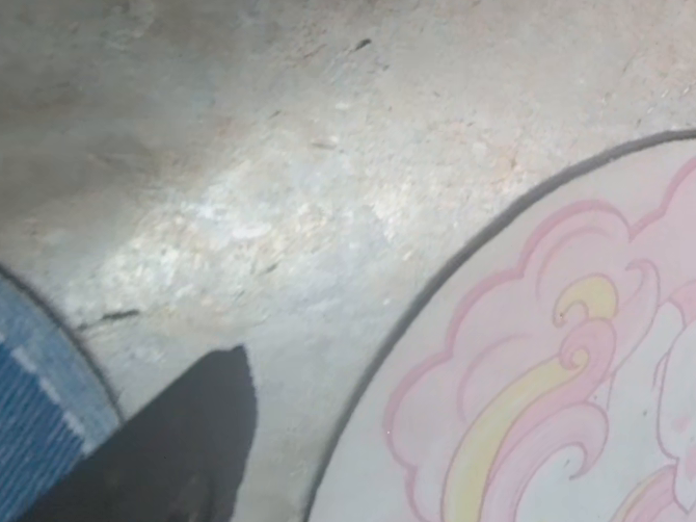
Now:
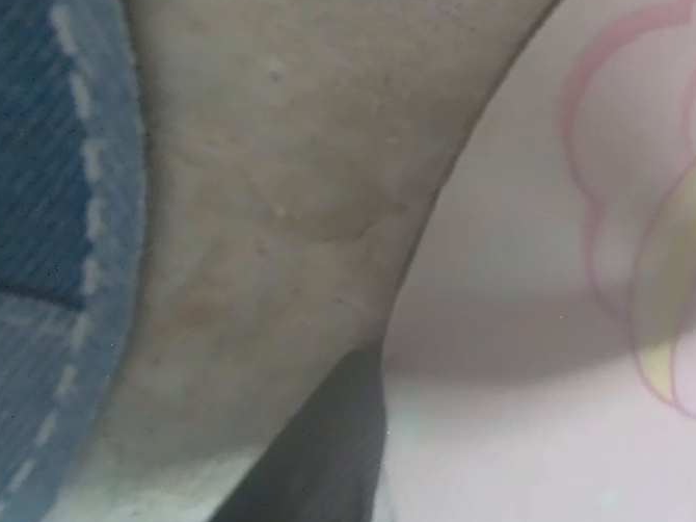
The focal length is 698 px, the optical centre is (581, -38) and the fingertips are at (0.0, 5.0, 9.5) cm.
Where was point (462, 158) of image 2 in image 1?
[327, 471]
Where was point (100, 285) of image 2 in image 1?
out of view
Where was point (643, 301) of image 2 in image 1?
[451, 514]
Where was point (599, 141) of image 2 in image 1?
[408, 435]
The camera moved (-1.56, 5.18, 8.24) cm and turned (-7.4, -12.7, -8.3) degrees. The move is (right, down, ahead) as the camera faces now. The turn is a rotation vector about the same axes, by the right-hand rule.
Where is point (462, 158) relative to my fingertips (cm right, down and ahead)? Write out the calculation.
Match in image 1: (327, 471)
Lens distortion: small, but non-square pixels can throw off triangulation
Estimated depth ~ 8.5 cm
Right of the camera ~ -1.4 cm
Down from the camera ~ 2.2 cm
Offset = (right, down, depth) - fingertips = (-1.4, 2.2, 8.5) - (0.0, 5.0, 9.5) = (-1.4, -2.8, -1.0) cm
Between the fingers? no
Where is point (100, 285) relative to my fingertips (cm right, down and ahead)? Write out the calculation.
Match in image 1: out of view, so can't triangulate
Estimated depth ~ 7.7 cm
Right of the camera ~ -5.3 cm
Down from the camera ~ 3.3 cm
Offset = (right, down, depth) - fingertips = (-5.3, 3.3, 7.7) - (0.0, 5.0, 9.5) = (-5.3, -1.7, -1.8) cm
Between the fingers? no
